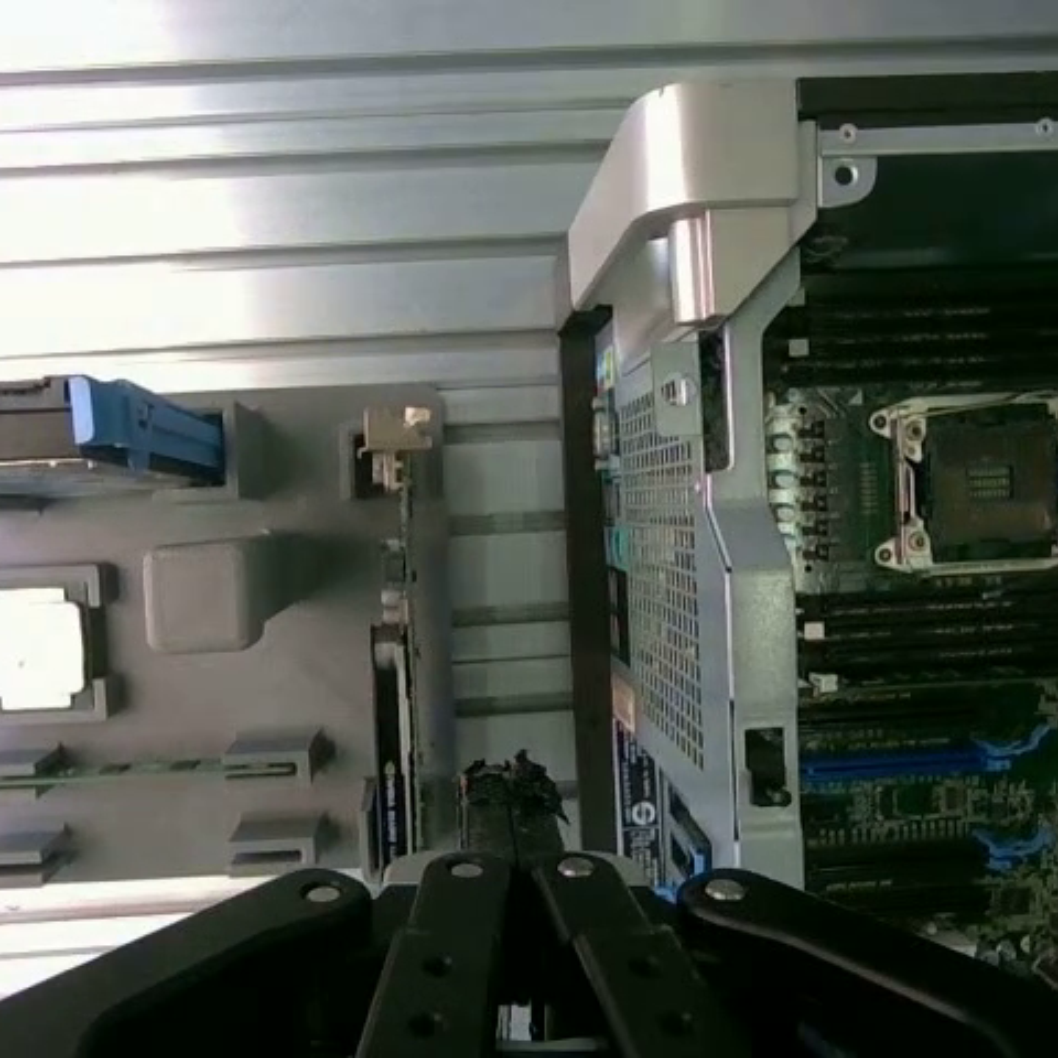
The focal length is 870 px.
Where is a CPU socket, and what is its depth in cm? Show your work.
Position in the image: (990, 463)
Edges: (983, 396), (986, 572)
Size in the image = sqrt((986 - 983)^2 + (572 - 396)^2) = 176 px
Physical size ≈ 7.4 cm
Distance = focal length * physical size / size in the image = 870 * 7.4 / 176 = 36.6 cm
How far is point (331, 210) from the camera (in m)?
0.371
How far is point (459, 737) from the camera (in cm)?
38.1
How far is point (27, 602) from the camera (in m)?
0.352
